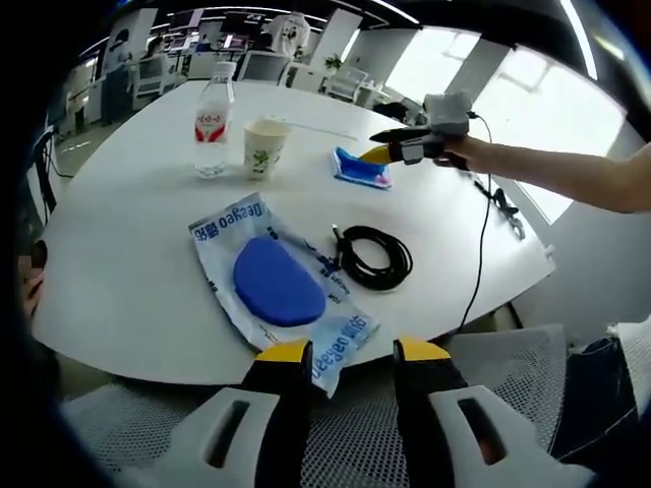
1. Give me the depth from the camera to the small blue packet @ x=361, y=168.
42.9 cm.
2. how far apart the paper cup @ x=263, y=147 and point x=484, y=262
51.0 cm.
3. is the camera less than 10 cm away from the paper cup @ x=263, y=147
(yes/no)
No.
